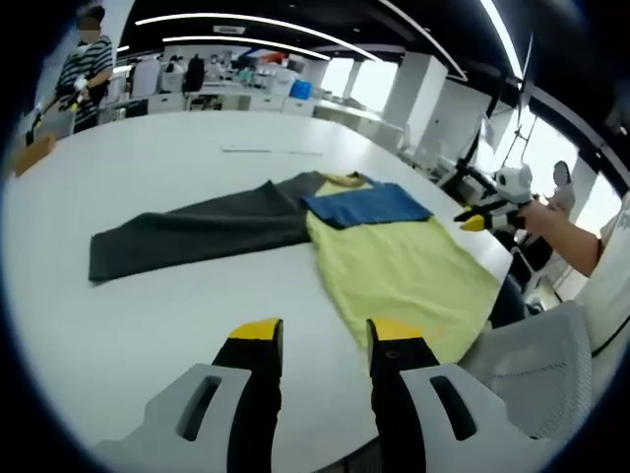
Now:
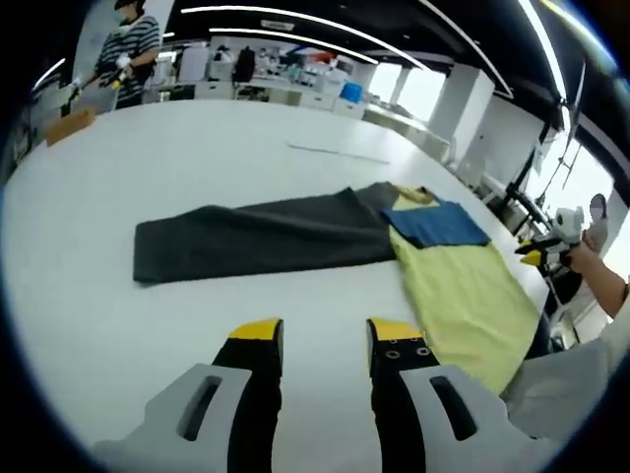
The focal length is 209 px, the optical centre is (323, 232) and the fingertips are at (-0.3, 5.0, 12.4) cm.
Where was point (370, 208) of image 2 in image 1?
[287, 196]
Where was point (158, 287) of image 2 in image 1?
[109, 283]
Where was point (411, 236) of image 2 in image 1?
[329, 219]
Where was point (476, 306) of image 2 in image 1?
[409, 281]
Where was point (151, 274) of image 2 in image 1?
[103, 273]
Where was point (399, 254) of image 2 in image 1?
[312, 236]
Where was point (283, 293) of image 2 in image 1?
[204, 281]
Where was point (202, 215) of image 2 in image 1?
[141, 221]
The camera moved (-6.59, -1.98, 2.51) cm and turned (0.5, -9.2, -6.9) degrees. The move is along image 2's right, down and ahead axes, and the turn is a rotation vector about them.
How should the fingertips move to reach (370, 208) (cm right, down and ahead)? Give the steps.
In image 1: (287, 196)
Lens distortion: small
With the camera's turn undone = (287, 196) rotated by (-0.5, 9.2, 6.9) degrees = (325, 196)
Shift in x = 325 − 370 = -45 px
Pixels from centre = 325 − 323 = 2 px
Depth = (focal length × move right − pixels from centre × move ahead) ÷ shift = (209 × (-6.59) − 2 × 2.51) ÷ (-45) = (-1377.31 − 5.02) ÷ (-45) = -1382.33 ÷ (-45) = 30.7 cm
Right of the camera ≈ 7.1 cm
Down from the camera ≈ -3.6 cm
Offset = (right, down, depth) − fingertips = (7.1, -3.6, 30.7) − (-0.3, 5.0, 12.4) = (7.4, -8.6, 18.3) cm
Would the fingertips close on that exact spot? no
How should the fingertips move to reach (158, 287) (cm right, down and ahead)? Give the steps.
In image 1: (109, 283)
Lens distortion: too large to triangulate
Depth ≈ 14.1 cm
Right of the camera ≈ -14.9 cm
Down from the camera ≈ 5.0 cm
Offset = (right, down, depth) − fingertips = (-14.9, 5.0, 14.1) − (-0.3, 5.0, 12.4) = (-14.6, 0.0, 1.7) cm
Would the fingertips close on that exact spot? no
